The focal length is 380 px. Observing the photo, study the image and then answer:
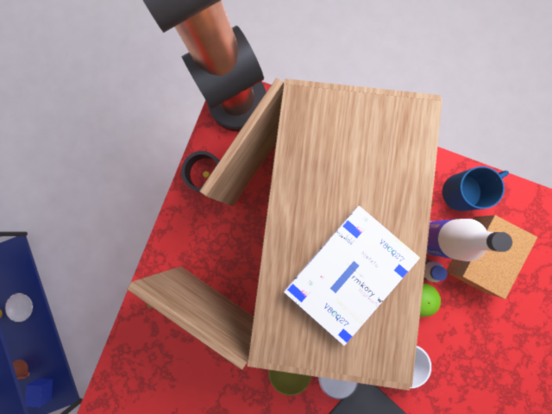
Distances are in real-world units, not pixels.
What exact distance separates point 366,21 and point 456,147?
2.317 ft

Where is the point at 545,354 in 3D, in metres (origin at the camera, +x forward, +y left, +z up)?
(0.842, -0.595, -0.327)

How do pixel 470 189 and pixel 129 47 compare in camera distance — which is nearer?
pixel 470 189

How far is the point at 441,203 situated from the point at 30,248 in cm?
176.8

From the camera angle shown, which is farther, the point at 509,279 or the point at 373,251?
the point at 509,279

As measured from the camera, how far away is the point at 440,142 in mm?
1705

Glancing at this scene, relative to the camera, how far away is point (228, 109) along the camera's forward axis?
0.83m

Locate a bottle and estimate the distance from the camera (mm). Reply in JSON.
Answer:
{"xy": [434, 272], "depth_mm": 777}

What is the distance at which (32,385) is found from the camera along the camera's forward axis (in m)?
1.64

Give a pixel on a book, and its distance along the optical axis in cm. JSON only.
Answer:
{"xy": [351, 274], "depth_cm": 58.0}

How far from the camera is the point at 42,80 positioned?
1812 millimetres

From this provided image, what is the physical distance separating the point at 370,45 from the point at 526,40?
69.5 cm

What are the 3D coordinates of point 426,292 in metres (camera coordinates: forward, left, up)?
(0.803, -0.317, -0.181)

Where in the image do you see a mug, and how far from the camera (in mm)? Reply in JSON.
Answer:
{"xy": [474, 189], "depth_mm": 867}

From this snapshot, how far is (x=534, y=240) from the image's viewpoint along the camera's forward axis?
2.526 ft

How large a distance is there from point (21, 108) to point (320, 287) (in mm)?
1867

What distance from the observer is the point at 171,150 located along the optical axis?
5.778 feet

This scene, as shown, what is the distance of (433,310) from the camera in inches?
31.49

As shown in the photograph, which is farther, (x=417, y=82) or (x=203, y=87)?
(x=417, y=82)

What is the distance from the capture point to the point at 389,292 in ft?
1.89
